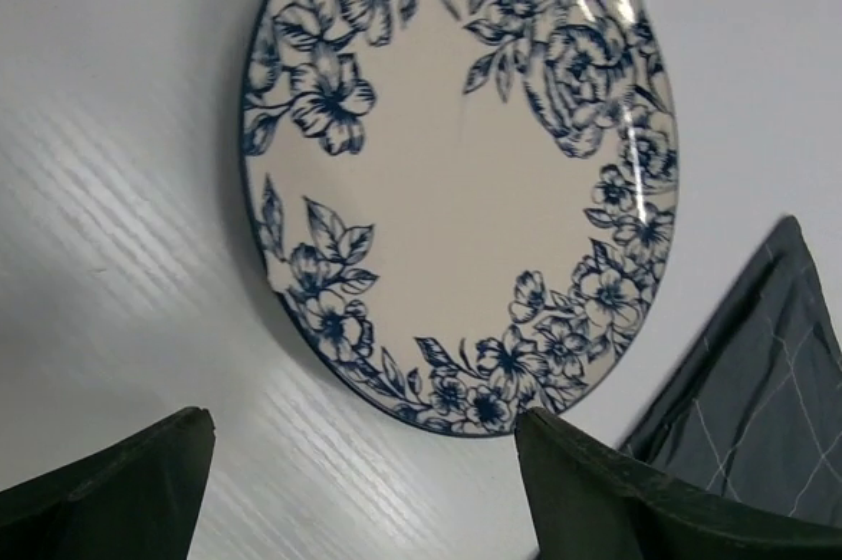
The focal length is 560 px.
For the fingers to line up with the plate located at (460, 171), the hand should shift 38mm to the right.
In the gripper's forward direction, the gap from the tips to the plate located at (460, 171) measures 127mm.
